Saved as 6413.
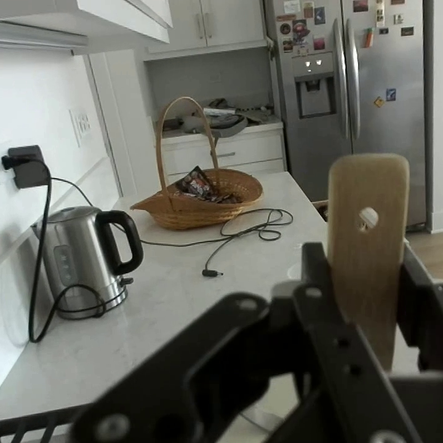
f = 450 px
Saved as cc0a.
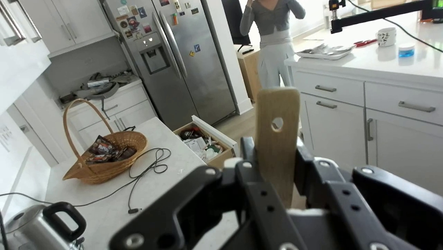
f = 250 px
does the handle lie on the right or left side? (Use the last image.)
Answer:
Left.
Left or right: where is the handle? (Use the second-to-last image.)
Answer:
Left.
